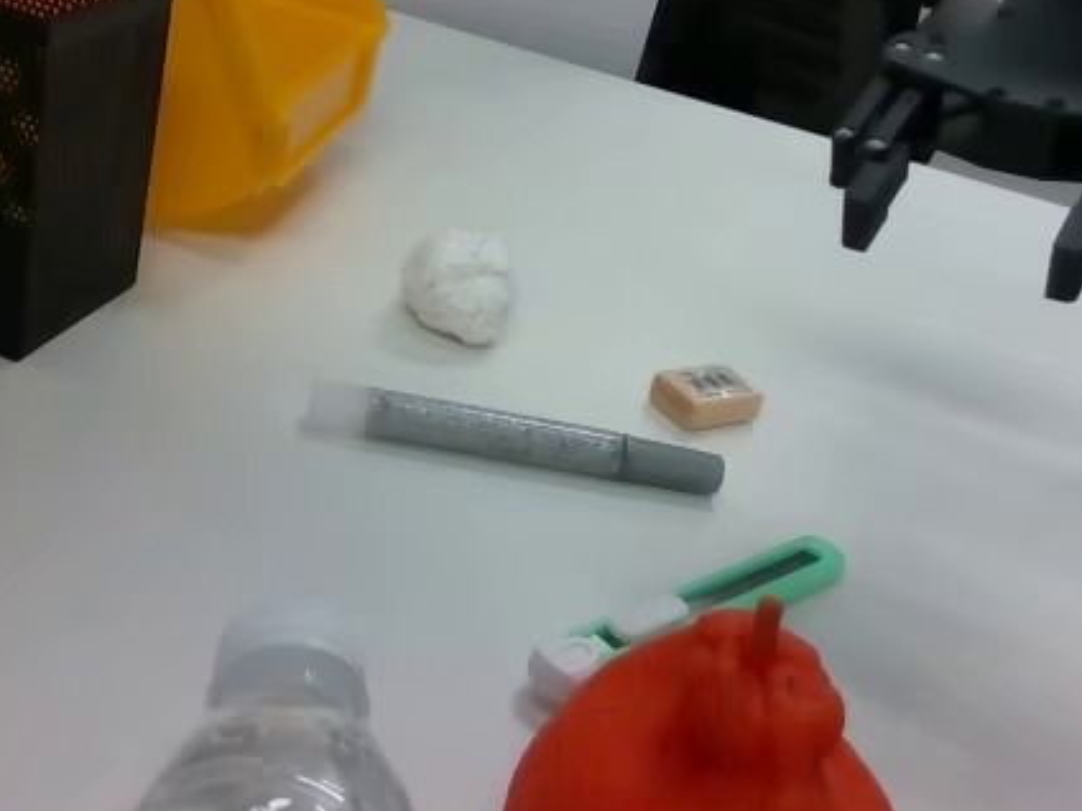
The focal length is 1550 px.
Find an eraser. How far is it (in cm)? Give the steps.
Position in the image: (708, 396)
Edge pixels: (655, 402), (759, 392)
Size in pixels = √((759 − 655)² + (402 − 392)²) = 104 px
Actual size ≈ 3.5 cm
Depth = focal length × actual size / size in pixels = 1550 × 3.5 / 104 = 52.2 cm
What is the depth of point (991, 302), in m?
0.669
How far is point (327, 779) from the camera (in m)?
0.270
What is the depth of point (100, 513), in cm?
41.3
